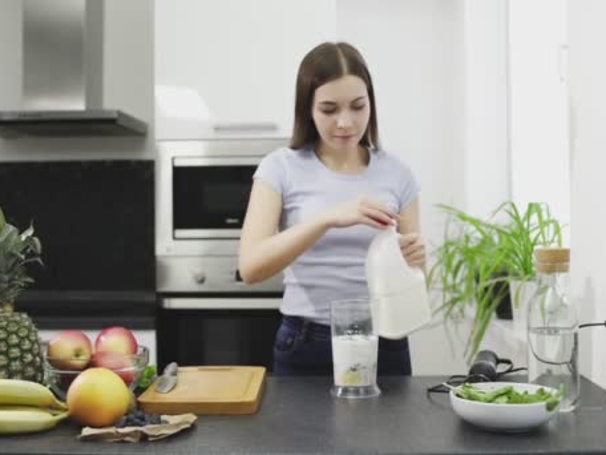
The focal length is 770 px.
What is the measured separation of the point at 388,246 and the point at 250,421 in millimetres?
389

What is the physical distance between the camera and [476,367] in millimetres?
1426

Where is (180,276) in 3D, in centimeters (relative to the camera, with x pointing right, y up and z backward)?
(-48, -19, -299)

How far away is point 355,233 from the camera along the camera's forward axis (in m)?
1.70

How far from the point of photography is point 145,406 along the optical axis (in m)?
1.27

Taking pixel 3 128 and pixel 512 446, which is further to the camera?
pixel 3 128

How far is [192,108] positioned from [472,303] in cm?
125

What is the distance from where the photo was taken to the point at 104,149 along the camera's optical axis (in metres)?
3.23

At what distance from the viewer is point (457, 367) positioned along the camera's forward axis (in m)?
3.12

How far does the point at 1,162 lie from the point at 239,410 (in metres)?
2.38

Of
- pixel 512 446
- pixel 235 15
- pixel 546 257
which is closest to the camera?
pixel 512 446

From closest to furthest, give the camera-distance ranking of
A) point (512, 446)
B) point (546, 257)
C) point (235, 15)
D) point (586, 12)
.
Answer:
point (512, 446) → point (546, 257) → point (586, 12) → point (235, 15)

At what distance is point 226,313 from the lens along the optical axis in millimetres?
2845

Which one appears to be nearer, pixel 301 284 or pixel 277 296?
pixel 301 284

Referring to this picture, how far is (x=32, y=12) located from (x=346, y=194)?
190cm

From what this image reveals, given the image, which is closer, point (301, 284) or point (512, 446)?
point (512, 446)

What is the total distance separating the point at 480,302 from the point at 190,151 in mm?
1214

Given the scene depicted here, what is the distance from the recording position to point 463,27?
120 inches

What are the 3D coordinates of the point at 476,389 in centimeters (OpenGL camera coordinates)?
(28, -26, -124)

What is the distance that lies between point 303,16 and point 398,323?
5.73 feet

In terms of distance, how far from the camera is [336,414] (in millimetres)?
1239

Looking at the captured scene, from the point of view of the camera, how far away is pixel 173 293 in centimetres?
297

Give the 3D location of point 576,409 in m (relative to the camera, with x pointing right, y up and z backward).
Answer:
(0.45, -0.30, -1.27)
